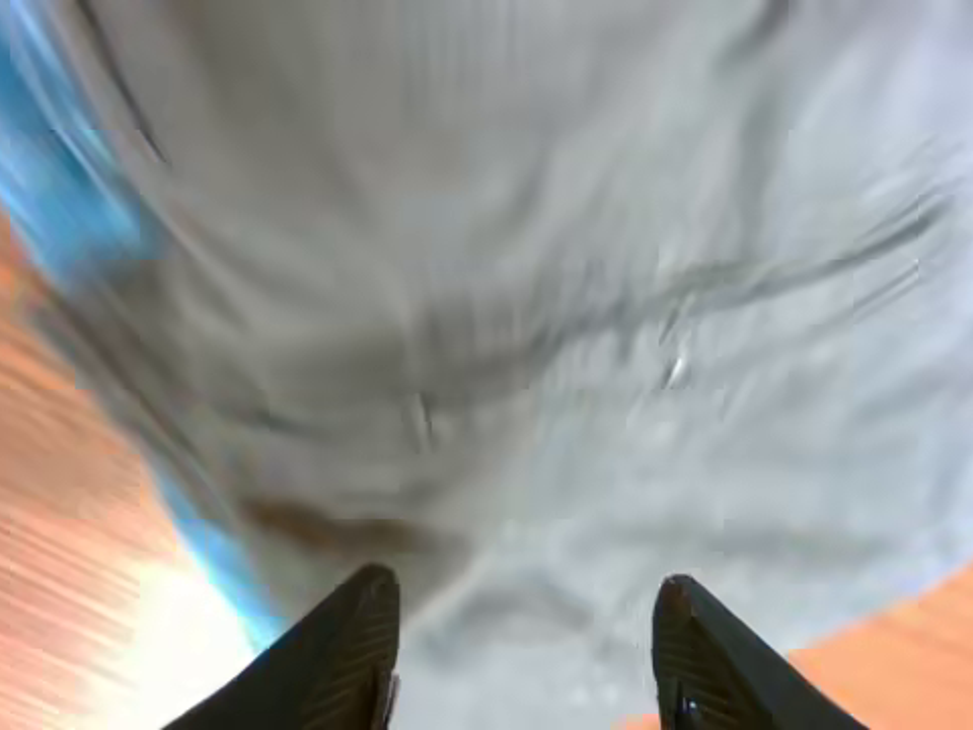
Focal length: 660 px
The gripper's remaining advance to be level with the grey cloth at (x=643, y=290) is 147 millimeters.
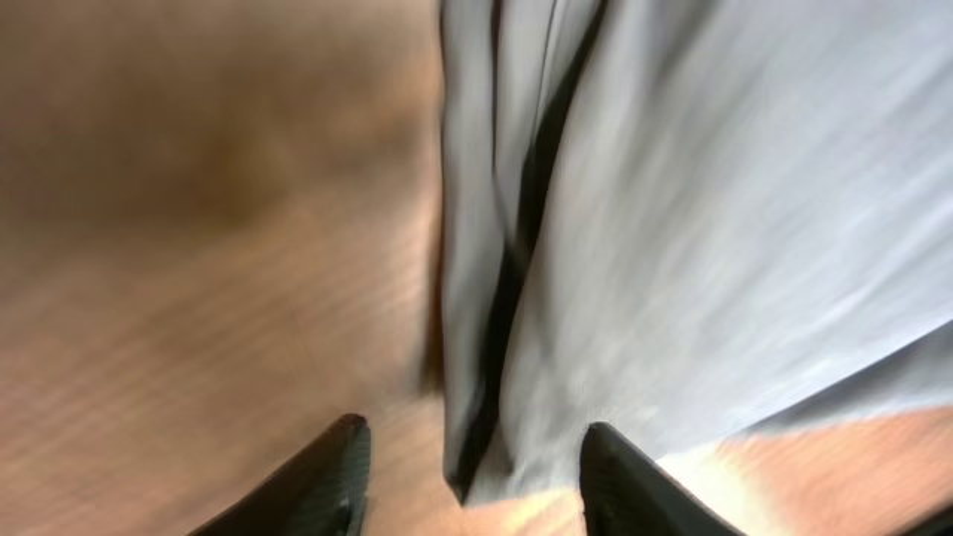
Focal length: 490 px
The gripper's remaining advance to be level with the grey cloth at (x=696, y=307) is 73 millimeters.
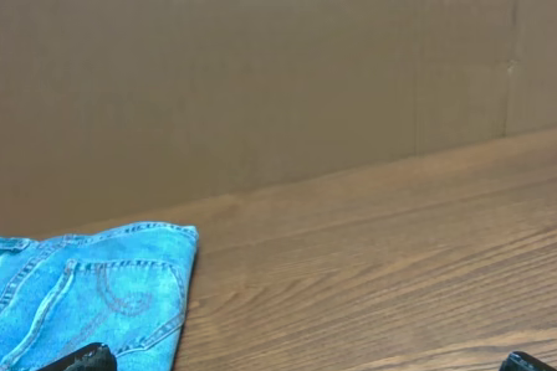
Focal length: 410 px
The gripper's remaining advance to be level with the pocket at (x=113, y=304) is 218 millimeters.
